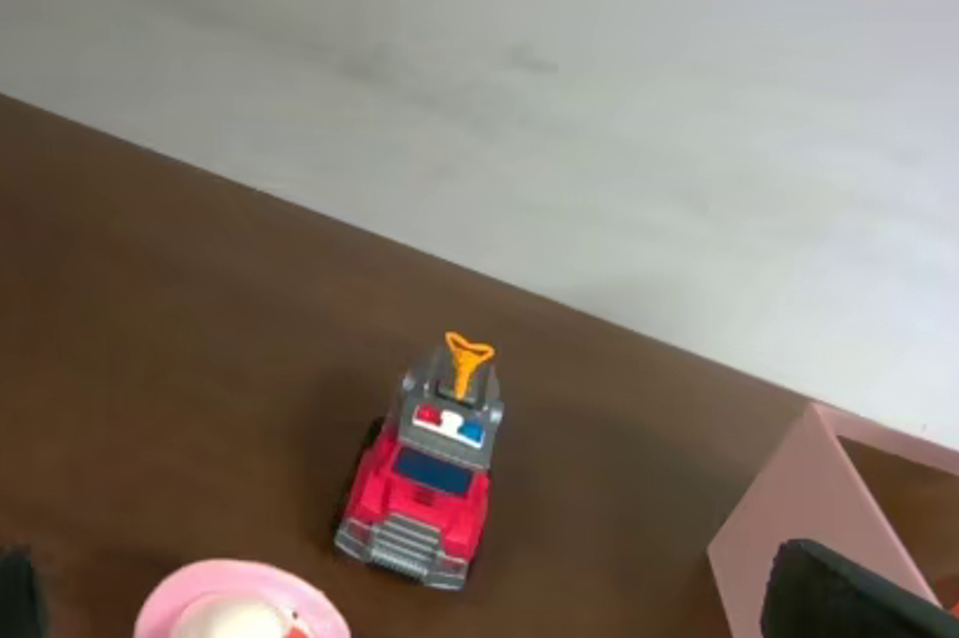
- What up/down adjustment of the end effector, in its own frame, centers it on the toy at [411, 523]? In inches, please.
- down by 5.5 in
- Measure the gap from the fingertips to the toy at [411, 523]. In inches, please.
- 8.6 in
